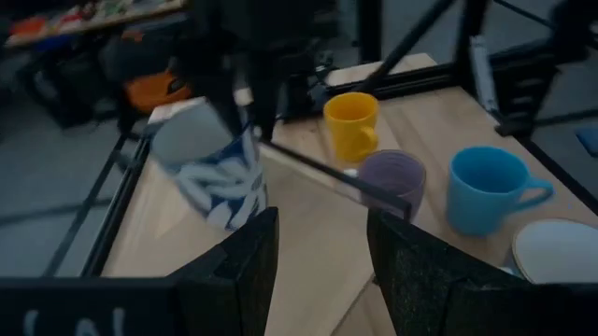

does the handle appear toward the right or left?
Right
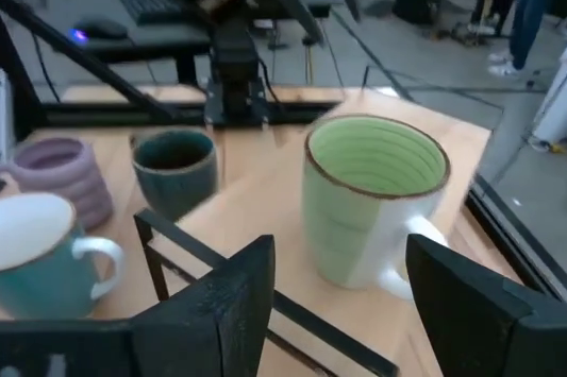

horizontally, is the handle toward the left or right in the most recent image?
Left
